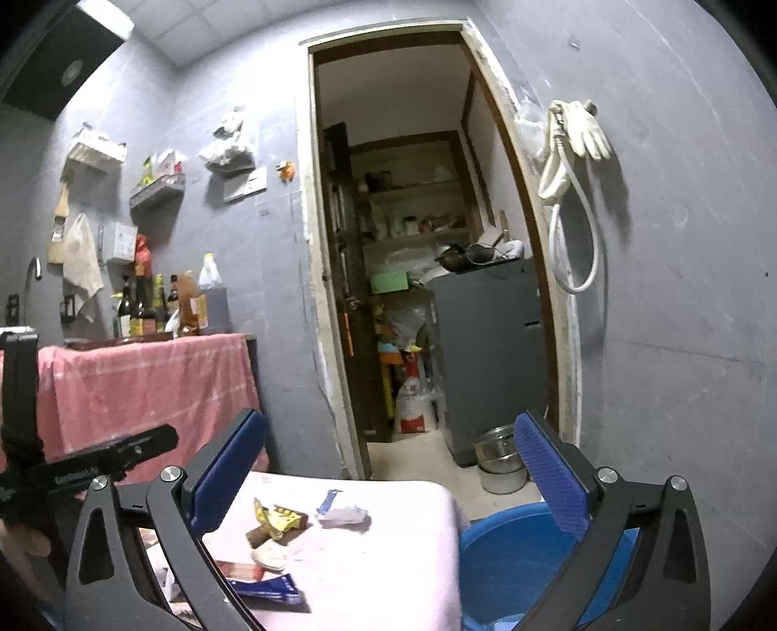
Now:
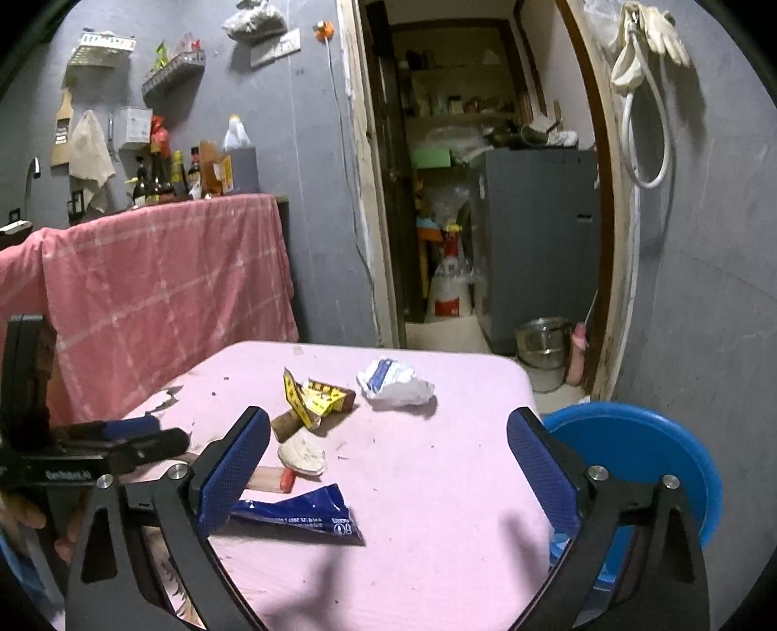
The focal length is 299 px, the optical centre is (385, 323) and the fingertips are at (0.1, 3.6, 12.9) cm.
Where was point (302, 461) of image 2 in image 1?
[269, 561]
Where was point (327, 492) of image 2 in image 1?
[284, 579]
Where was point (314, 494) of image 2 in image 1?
[275, 580]
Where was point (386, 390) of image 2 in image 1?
[332, 513]
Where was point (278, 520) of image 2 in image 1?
[250, 593]
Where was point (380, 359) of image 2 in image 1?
[329, 489]
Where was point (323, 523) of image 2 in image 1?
[280, 596]
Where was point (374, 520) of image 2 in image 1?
[318, 598]
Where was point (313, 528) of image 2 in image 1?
[273, 598]
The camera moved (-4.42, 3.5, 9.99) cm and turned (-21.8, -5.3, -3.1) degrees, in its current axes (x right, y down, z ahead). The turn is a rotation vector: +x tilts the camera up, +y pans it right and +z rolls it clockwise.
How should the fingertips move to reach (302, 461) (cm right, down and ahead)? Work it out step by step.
Match in image 1: (269, 561)
Lens distortion: too large to triangulate
Estimated depth: about 21.5 cm
Right of the camera: about -6.7 cm
Down from the camera: about 11.1 cm
Offset = (right, down, depth) - fingertips = (-6.7, 11.1, 21.5) - (0.1, 3.6, 12.9) = (-6.8, 7.5, 8.6) cm
Between the fingers? no
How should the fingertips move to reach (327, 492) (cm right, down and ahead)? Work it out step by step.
Match in image 1: (284, 579)
Lens distortion: too large to triangulate
Estimated depth: about 16.1 cm
Right of the camera: about -3.6 cm
Down from the camera: about 10.5 cm
Offset = (right, down, depth) - fingertips = (-3.6, 10.5, 16.1) - (0.1, 3.6, 12.9) = (-3.7, 6.9, 3.2) cm
Between the fingers? no
